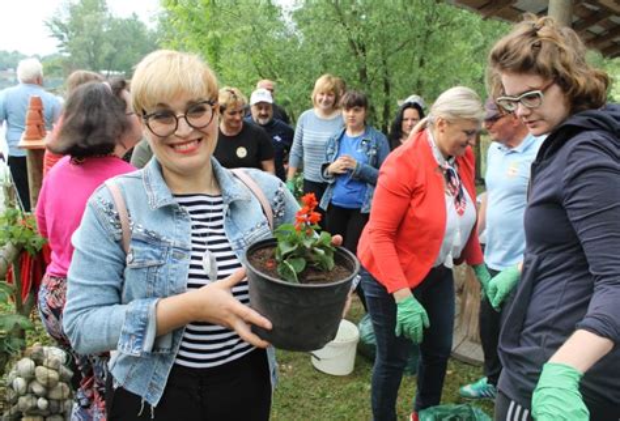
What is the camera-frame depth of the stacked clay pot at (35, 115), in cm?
376.4
